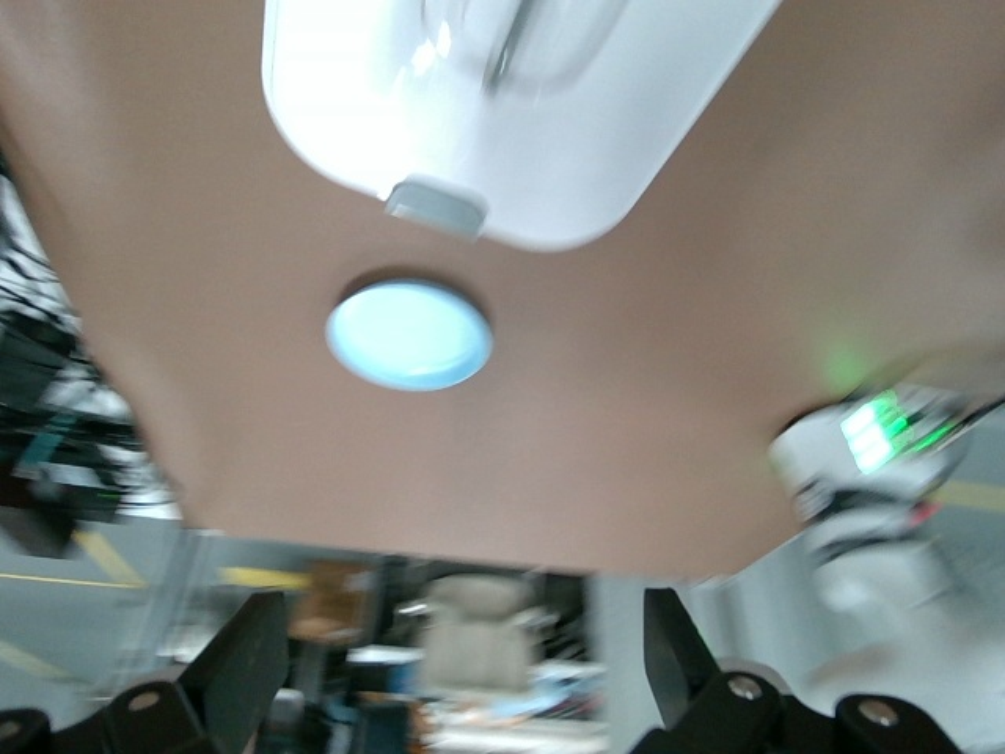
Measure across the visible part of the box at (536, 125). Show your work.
Actual size: about 24.9 cm
Opposite edges: (277, 125), (691, 125)
Size in pixels = 691 - 277 = 414 px
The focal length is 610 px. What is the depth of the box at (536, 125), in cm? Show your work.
Depth = focal length * actual size / size in pixels = 610 * 24.9 / 414 = 36.7 cm
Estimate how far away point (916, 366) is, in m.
0.772
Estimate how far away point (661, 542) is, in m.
1.262
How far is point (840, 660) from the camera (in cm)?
78.6
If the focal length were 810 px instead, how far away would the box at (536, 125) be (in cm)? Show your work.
Depth = focal length * actual size / size in pixels = 810 * 24.9 / 414 = 48.7 cm
